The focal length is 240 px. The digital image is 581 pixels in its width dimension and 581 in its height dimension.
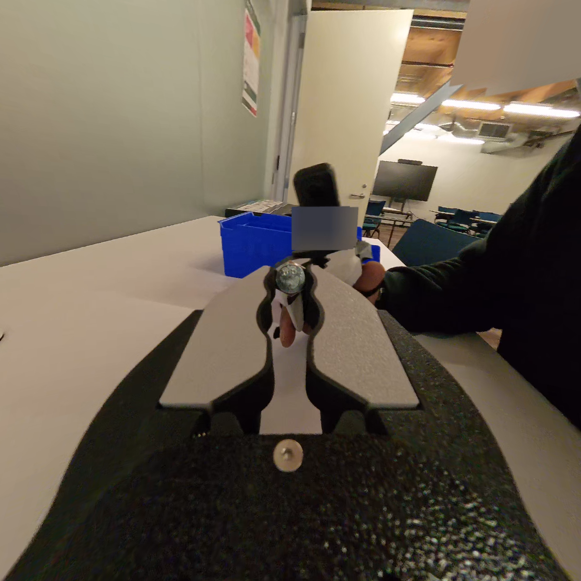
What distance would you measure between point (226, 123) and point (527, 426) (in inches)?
53.57

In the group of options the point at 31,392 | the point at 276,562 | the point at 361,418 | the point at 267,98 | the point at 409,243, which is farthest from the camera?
the point at 267,98

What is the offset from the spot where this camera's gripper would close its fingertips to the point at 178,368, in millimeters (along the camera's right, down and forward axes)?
(-33, 33, -72)

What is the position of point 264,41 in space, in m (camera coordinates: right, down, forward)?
(-0.152, -1.487, 1.453)

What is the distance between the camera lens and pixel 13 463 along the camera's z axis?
0.483 feet

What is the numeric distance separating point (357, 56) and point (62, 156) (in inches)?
112.14

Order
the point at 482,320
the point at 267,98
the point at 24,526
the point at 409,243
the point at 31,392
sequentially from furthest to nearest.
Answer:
1. the point at 267,98
2. the point at 409,243
3. the point at 482,320
4. the point at 31,392
5. the point at 24,526

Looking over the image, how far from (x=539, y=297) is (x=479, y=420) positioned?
31.5cm

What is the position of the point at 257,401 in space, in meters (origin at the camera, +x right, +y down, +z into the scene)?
(-0.010, 0.033, 0.072)

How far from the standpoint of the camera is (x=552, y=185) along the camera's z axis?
0.910ft

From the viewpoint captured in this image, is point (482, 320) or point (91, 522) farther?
point (482, 320)

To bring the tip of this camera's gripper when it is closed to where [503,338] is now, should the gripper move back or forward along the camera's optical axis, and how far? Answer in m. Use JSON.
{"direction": "forward", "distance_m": 0.186}

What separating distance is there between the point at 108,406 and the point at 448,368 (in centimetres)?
32.9

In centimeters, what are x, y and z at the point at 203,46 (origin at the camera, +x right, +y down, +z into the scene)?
(-30.3, -85.0, 84.8)

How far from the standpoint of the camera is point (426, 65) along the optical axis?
412.7 cm

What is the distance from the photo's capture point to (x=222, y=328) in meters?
0.09

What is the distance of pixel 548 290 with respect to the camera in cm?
26.1

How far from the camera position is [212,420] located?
6.0 cm

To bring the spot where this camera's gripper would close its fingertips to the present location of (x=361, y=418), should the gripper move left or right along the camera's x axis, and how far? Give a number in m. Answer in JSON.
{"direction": "right", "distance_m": 0.018}

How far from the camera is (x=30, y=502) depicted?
132mm

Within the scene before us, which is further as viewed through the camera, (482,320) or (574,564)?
(482,320)

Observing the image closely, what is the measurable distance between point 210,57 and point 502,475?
1279mm

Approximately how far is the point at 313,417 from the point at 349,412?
0.524 ft

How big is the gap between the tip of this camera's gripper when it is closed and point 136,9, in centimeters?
84.3

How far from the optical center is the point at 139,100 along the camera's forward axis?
0.61 metres

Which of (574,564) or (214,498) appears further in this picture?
(574,564)

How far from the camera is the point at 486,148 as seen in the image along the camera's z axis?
16.153ft
